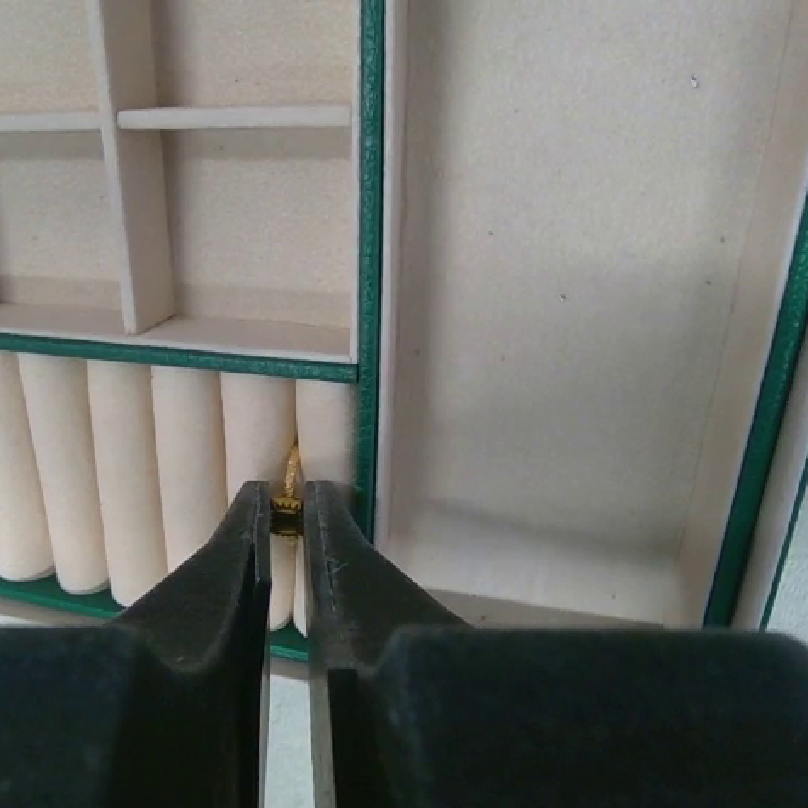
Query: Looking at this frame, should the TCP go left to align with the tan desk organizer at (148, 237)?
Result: yes
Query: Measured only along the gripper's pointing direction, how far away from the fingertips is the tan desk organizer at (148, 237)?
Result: Close to 3.7 cm.
